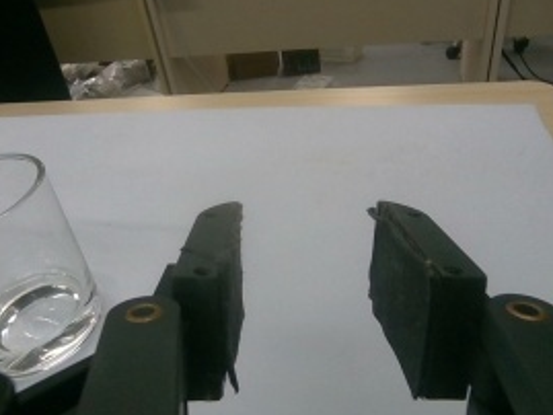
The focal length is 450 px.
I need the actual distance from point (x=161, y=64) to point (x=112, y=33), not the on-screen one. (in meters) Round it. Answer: ~0.2 m
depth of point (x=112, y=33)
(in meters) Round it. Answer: ~1.8 m
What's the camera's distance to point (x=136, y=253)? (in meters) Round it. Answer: ~0.3 m
